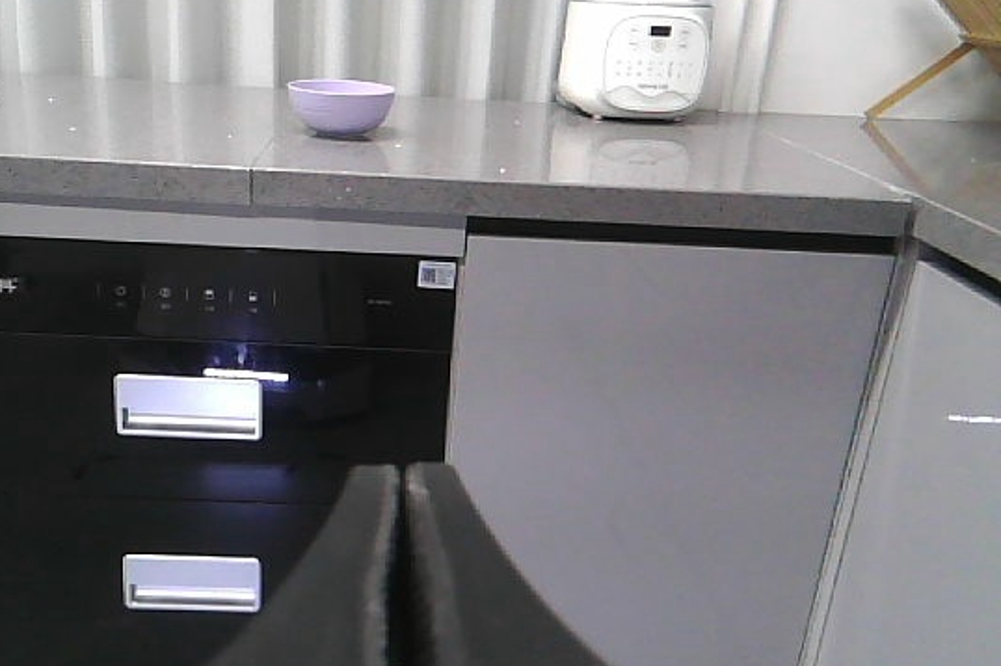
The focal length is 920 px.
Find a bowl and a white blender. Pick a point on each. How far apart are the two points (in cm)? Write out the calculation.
Bowl: at (333, 106), depth ≈ 110.0 cm
White blender: at (639, 13), depth ≈ 131.8 cm
Offset in the image plane ≈ 45.1 cm
Depth offset = 131.8 − 110.0 = 21.8 cm
Total distance = √(offset in the image plane² + depth offset²) = √(45.1² + 21.8²) = 50.1 cm
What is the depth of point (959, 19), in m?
1.443
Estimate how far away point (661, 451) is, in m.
1.074
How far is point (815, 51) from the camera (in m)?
1.547
